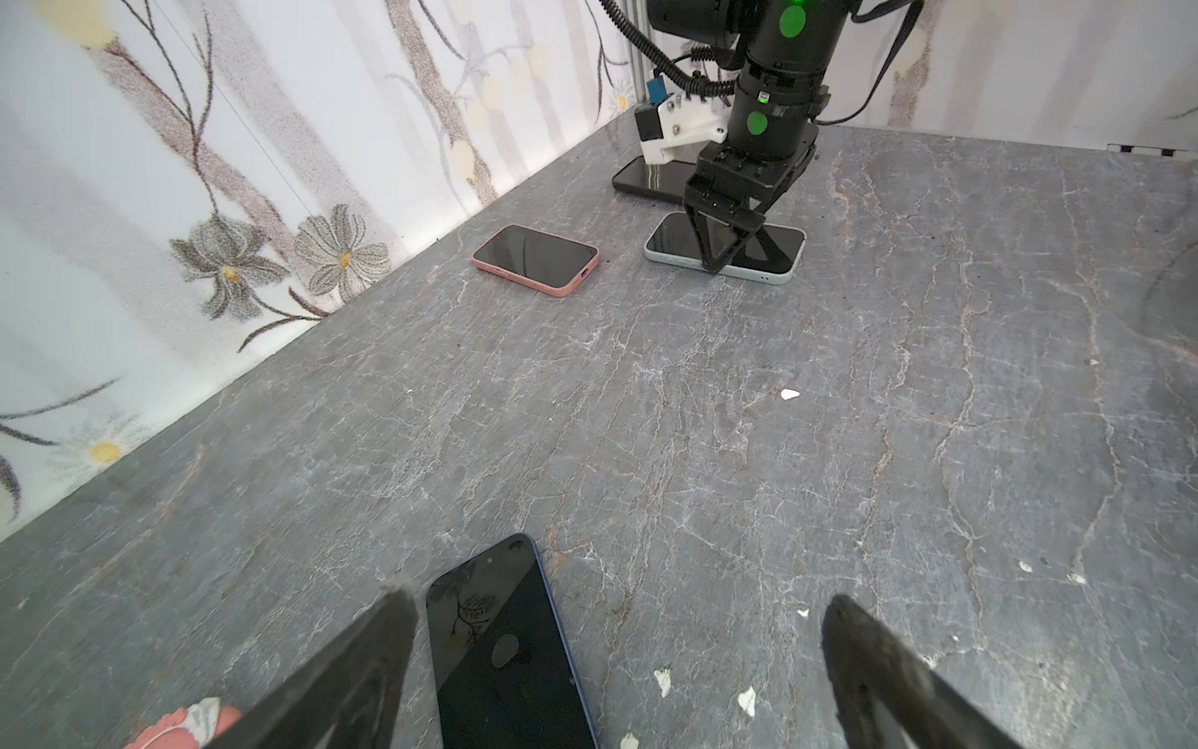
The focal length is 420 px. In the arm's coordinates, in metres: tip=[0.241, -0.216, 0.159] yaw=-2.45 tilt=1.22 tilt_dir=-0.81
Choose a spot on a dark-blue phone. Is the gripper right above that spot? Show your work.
Dark-blue phone: pixel (506, 648)
Where the gripper would land: (668, 705)
Error right in the image ≈ -0.085 m
Error up in the image ≈ 0.025 m
Image right, in the arm's axes = (cos(yaw), sin(yaw)) = (cos(-2.45), sin(-2.45)) = (-0.770, -0.638)
Image up, in the arm's axes = (-sin(yaw), cos(yaw)) = (0.638, -0.770)
Move = error right × image right + error up × image up = -0.085 × (-0.770, -0.638) + 0.025 × (0.638, -0.770) = (0.081, 0.035) m
New position = tip + move = (0.241, -0.216) + (0.081, 0.035) = (0.322, -0.181) m
Length of the move = √(0.081² + 0.035²) = 0.088 m
Lined up (within 0.02 m)? 0.088 ≥ 0.02, so no
